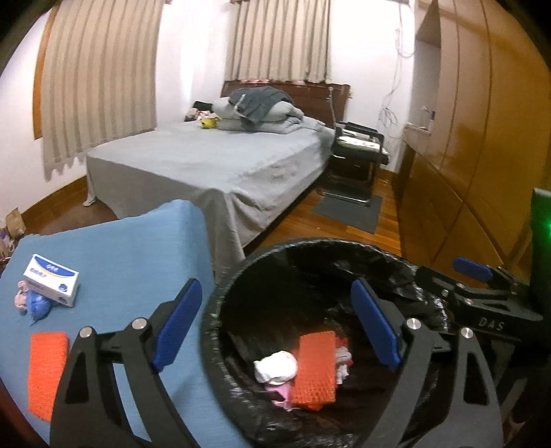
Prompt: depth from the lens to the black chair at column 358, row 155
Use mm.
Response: 1495 millimetres

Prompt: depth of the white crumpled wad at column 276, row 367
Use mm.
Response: 278 millimetres

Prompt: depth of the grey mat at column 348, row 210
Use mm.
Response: 1574 millimetres

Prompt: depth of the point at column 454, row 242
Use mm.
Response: 550 millimetres

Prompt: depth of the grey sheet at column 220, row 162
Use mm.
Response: 851 millimetres

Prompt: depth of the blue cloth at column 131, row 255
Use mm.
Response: 308 millimetres

